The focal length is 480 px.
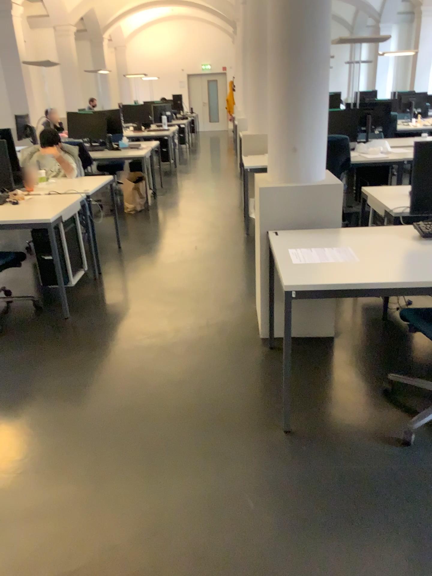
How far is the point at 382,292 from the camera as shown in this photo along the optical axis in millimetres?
1912

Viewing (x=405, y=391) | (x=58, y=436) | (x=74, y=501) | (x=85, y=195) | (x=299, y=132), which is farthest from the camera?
(x=85, y=195)

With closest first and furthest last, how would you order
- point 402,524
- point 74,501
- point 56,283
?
point 402,524 → point 74,501 → point 56,283

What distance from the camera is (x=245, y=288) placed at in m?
3.83

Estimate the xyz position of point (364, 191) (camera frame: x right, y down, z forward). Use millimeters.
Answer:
(1070, -647, 3420)

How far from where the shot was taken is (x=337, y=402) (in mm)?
2377

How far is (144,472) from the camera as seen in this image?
6.55 feet

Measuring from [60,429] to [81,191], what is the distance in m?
2.15

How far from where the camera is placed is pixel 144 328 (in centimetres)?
324

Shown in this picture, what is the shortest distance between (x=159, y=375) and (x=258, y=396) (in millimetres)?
582

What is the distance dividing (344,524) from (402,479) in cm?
35

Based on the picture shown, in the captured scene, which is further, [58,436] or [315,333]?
[315,333]

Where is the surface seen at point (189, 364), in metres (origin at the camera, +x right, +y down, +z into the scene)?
(-0.15, 0.48, 2.79)

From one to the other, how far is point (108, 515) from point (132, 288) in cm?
231

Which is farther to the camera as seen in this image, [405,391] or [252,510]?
[405,391]

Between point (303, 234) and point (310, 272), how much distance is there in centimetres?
52

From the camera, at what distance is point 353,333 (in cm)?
308

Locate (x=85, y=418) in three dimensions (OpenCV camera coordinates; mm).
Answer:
(-637, 673, 2350)

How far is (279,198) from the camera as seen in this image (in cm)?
271

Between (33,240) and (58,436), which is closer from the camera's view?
(58,436)

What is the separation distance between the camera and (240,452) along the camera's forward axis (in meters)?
2.09

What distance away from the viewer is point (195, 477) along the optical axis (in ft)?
6.44

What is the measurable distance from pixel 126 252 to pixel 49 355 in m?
2.02
